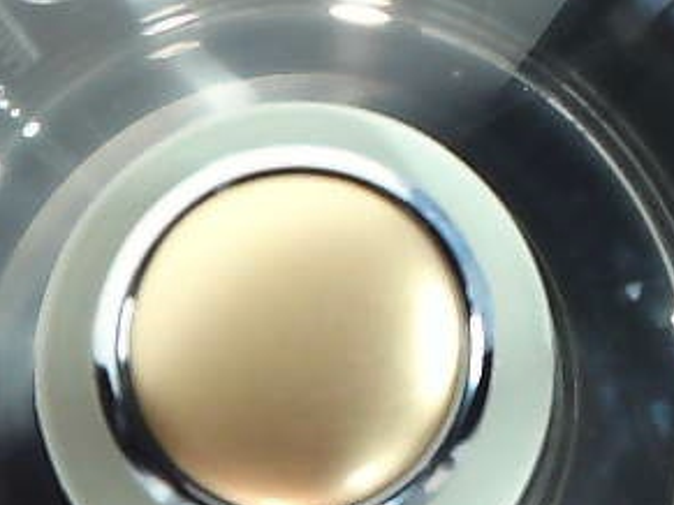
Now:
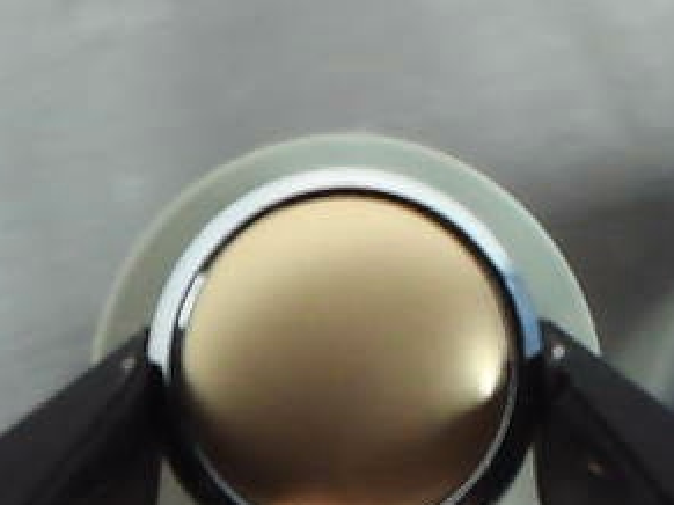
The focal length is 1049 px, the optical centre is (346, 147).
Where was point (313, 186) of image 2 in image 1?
moved
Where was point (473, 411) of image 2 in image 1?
moved
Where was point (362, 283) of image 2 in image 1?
moved
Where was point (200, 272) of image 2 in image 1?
moved
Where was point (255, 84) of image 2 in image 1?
out of view
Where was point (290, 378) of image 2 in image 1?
moved
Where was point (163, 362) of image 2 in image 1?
on the gripper
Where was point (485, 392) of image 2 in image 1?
moved
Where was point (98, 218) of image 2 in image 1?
out of view
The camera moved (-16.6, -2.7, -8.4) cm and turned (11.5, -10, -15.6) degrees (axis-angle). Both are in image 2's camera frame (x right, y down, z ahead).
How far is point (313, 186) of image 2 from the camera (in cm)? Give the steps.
Match in image 1: it moved, so can't triangulate
Depth by eye ≈ 12.0 cm
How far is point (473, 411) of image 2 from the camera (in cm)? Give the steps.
Match in image 1: it moved, so can't triangulate
Depth by eye ≈ 11.0 cm
